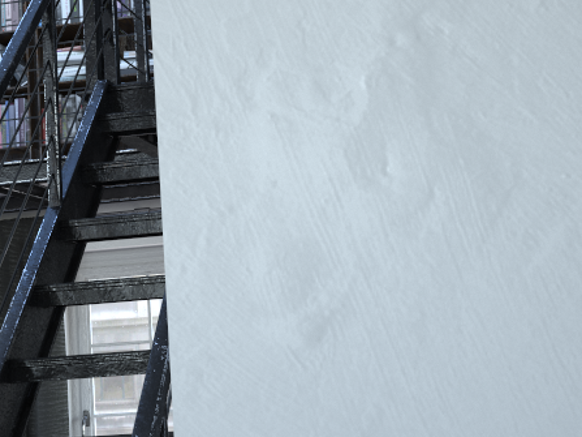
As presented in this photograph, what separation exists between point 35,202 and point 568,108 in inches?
201

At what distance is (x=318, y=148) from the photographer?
90 centimetres

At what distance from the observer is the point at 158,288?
9.27 feet

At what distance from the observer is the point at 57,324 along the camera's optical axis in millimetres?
2960

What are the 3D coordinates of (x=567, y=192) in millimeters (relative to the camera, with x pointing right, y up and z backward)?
(207, 20, -868)

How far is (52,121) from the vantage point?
307cm

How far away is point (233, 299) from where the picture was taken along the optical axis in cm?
90

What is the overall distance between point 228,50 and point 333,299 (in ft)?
0.71

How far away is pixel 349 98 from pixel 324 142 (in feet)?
0.13

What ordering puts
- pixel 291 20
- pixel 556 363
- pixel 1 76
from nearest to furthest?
pixel 556 363 < pixel 291 20 < pixel 1 76

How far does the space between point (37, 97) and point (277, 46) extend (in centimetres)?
493

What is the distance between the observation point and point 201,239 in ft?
2.99

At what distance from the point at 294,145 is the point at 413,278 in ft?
0.45

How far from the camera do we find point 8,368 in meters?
2.67

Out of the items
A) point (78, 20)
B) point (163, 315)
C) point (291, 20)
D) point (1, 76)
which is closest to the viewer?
point (291, 20)

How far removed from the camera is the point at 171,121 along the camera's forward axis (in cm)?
92

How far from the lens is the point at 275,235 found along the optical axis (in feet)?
2.96

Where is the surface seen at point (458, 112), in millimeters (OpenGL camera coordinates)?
(129, 81, -885)

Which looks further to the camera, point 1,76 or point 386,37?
point 1,76

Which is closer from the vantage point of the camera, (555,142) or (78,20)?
(555,142)

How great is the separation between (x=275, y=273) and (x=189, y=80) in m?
0.17

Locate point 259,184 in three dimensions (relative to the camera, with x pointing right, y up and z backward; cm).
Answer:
(-2, 3, -91)
